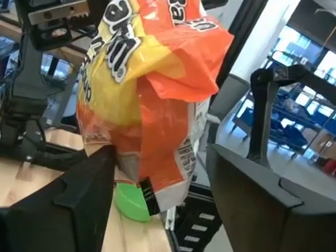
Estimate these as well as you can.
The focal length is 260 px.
**Question:** Determine the left-right offset of the packet at (143, 85) from the fingertips. In centimeters, please.
**Answer:** Left: 0.9 centimeters.

**Question:** Up or down in the image to point at the packet at (143, 85)?
a: up
b: down
**Answer:** a: up

